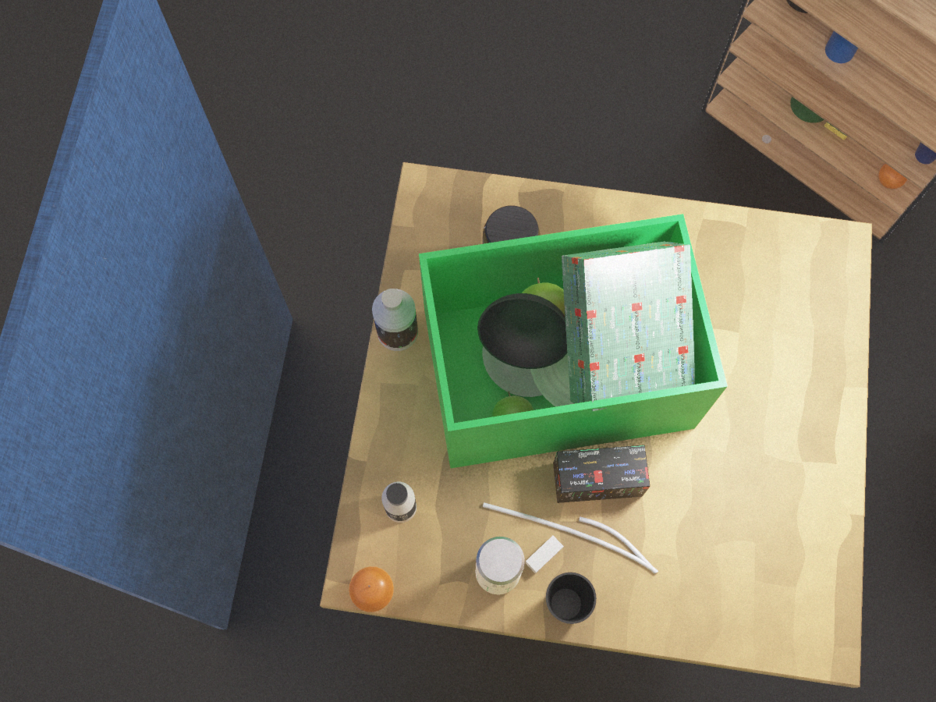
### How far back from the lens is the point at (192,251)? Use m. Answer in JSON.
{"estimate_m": 1.80}

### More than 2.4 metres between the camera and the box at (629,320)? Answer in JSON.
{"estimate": false}

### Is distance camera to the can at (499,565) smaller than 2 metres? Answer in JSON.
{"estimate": true}

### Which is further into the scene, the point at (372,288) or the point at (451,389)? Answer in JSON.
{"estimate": "point at (372,288)"}

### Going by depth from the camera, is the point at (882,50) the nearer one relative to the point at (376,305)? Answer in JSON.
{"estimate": false}

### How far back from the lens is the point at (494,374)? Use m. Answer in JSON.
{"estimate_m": 1.67}

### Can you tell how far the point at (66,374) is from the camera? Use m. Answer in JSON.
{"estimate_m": 1.37}

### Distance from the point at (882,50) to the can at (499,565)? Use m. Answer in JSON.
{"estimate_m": 1.49}

